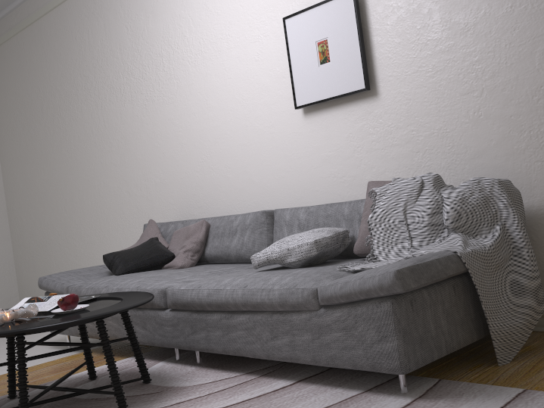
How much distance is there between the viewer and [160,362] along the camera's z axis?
3.65 meters

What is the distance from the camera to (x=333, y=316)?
266 cm

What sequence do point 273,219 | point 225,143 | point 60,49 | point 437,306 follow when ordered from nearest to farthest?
1. point 437,306
2. point 273,219
3. point 225,143
4. point 60,49

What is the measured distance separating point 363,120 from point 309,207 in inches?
23.5

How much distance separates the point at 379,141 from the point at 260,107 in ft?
3.31

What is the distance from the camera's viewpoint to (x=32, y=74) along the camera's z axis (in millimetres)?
6904

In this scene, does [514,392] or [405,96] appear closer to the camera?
[514,392]

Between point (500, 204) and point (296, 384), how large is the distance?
1208 mm

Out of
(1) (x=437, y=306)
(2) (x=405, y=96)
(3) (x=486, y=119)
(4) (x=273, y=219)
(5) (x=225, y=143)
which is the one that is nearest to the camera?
(1) (x=437, y=306)

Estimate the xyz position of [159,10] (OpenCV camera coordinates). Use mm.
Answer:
(-879, -1503, 5217)

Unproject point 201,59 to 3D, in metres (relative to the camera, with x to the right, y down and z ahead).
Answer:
(-0.52, -1.06, 4.90)

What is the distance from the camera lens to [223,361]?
347 cm

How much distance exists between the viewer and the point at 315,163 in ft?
13.8

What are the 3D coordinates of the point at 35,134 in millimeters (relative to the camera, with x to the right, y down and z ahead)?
(-2472, -729, 6997)

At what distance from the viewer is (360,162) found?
3.94m

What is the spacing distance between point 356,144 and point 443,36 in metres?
0.80

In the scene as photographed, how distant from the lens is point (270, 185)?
4.52m

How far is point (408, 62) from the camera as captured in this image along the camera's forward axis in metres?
3.64

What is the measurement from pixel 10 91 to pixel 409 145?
5.22 meters

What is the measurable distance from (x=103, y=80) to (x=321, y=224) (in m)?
3.05

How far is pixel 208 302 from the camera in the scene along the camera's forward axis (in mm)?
3209

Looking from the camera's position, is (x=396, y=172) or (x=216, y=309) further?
(x=396, y=172)
